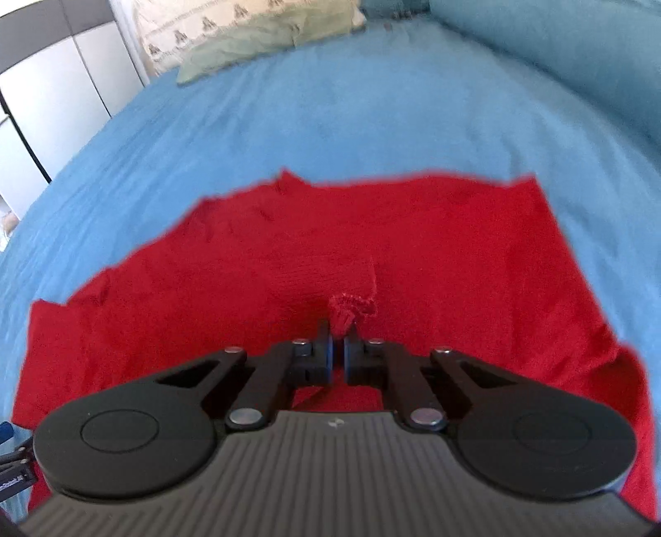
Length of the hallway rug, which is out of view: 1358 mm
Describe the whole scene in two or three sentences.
A red cloth item, possibly a garment, lies on a blue bed cover, with a black two-fingered gripper holding part of it in the foreground. Pillows, including a pale one with a small repeated print, rest at the far end of the bed. A white and grey panelled surface is visible at the upper left.

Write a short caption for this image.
Gripper holding red fabric on a bed

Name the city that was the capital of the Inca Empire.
The capital of the Inca Empire was Cusco.

please estimate depth for the spot at <250, 34>
75.4 cm.

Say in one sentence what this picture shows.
A black gripper pinches a piece of red fabric that is spread out on a blue-covered bed.

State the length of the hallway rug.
1358 mm

does the spot at <291, 145> exceed 40 cm in distance from the camera
True or false?
False.

Can you tell how far the red garment at <351, 308> is from the camera?
14.8 cm.

Estimate how far from the lens the spot at <263, 204> is.
25.3 cm.

